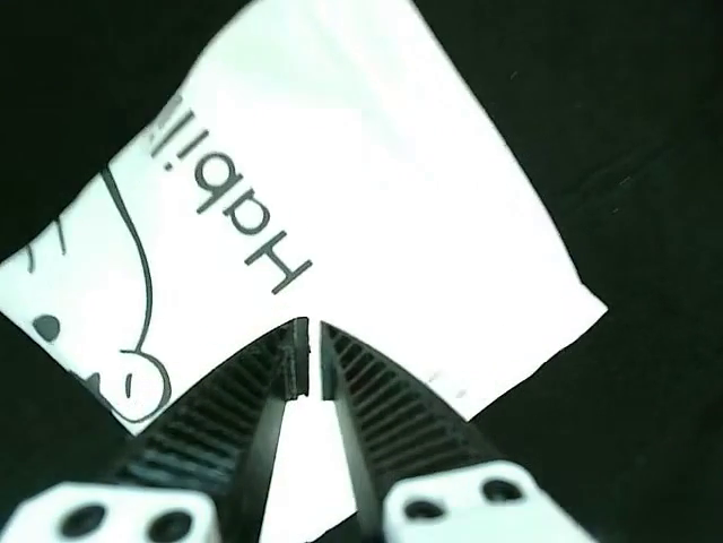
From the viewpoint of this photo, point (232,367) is four inches away.
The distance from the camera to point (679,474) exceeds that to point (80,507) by five inches.
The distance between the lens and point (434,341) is eight inches.
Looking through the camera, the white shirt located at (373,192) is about seven inches away.
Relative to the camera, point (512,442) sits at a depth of eight inches.
